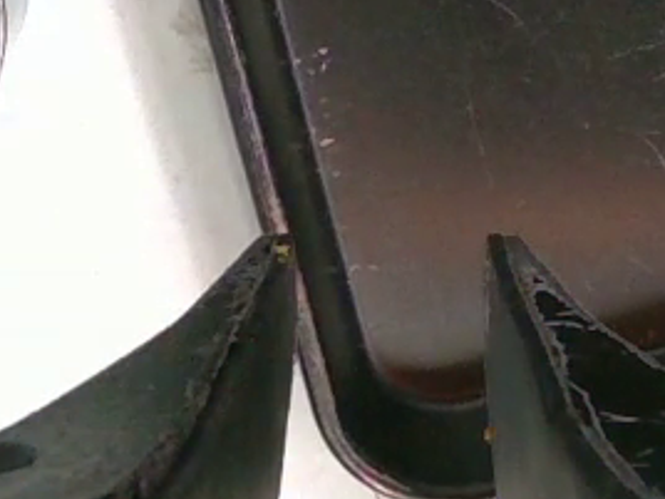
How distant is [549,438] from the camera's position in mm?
84

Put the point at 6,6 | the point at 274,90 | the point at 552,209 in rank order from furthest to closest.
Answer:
the point at 552,209
the point at 274,90
the point at 6,6

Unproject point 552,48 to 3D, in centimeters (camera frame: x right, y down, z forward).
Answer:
(5.3, -4.8, 24.9)

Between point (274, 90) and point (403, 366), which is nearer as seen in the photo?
point (274, 90)

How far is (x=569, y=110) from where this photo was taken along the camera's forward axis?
0.839 ft

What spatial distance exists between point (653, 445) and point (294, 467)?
0.719 feet

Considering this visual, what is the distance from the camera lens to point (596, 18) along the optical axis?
0.25 m

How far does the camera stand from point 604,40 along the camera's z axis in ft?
0.82

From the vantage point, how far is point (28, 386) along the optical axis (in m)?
0.27

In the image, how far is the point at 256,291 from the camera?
121 millimetres

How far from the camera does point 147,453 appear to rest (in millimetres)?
78

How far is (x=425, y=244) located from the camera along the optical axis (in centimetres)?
26.7

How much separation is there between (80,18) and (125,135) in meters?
0.03

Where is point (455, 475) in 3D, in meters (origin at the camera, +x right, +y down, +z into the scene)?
(0.033, 0.059, 0.288)

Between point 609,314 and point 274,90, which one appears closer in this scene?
point 274,90

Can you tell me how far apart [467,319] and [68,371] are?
100 millimetres

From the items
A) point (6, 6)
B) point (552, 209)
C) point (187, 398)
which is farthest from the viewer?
point (552, 209)

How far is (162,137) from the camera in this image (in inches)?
9.80

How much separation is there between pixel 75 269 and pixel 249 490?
0.18m

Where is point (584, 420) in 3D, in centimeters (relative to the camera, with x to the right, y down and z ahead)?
(2.0, 1.3, 8.4)

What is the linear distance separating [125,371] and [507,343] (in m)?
0.04

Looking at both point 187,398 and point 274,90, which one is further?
point 274,90
